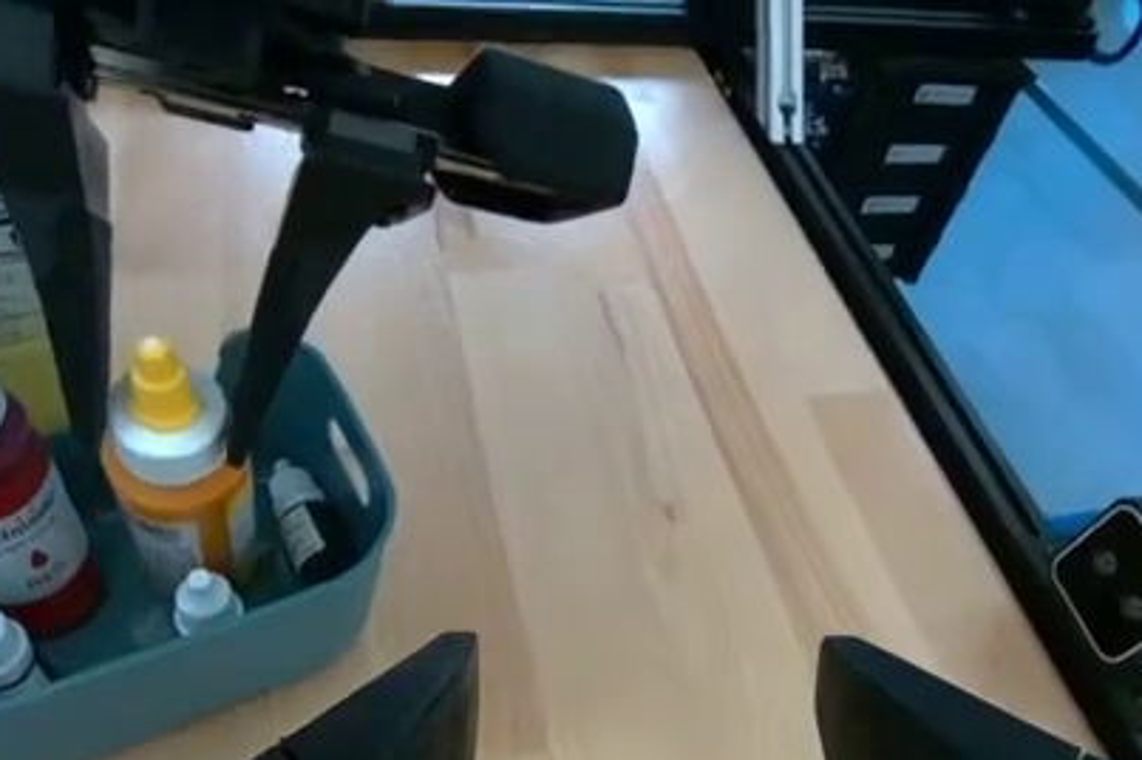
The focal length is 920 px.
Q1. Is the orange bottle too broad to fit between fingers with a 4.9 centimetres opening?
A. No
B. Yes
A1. A

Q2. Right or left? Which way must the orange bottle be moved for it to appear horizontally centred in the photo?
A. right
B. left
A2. A

